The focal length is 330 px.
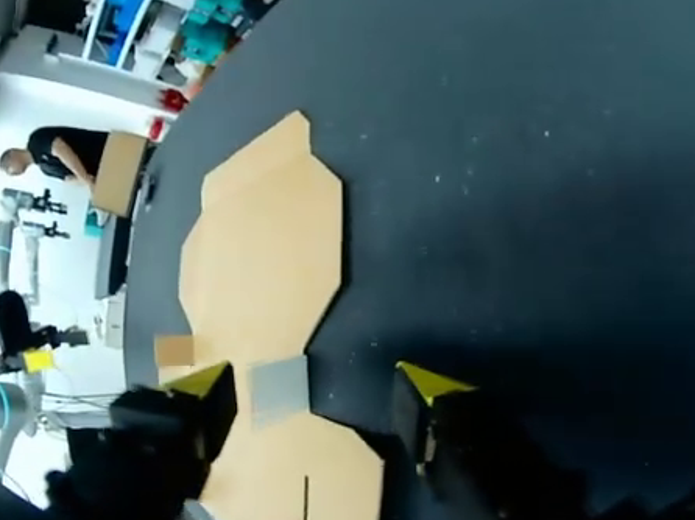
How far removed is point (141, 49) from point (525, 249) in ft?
11.27

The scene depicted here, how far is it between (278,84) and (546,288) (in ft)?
0.94

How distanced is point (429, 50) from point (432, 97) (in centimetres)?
3.6

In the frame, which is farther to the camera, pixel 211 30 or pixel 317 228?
pixel 211 30

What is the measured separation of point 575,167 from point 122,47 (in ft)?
11.86

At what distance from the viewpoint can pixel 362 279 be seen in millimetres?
178

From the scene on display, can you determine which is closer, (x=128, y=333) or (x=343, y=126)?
(x=343, y=126)

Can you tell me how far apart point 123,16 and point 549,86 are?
329.1 centimetres

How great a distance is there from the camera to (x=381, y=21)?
192mm

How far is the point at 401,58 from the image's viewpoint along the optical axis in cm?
17.6

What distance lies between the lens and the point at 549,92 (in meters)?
0.11

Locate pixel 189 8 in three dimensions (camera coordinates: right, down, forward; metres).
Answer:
(-1.229, -2.043, 1.821)

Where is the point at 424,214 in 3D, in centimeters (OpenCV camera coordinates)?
(3.8, -2.2, 15.6)

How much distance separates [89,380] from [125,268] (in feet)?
7.14

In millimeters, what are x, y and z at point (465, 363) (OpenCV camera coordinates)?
(51, 45, 130)

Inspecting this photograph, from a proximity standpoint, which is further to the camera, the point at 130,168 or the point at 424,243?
the point at 130,168

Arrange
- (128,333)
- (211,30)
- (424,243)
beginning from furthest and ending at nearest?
(211,30) > (128,333) > (424,243)

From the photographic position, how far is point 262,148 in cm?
27.2

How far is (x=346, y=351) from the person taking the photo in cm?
17.8

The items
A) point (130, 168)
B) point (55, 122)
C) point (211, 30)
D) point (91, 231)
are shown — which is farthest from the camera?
point (55, 122)

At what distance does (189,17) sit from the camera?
1.67 m

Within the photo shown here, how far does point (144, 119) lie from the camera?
2.82 metres

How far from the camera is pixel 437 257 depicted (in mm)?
148
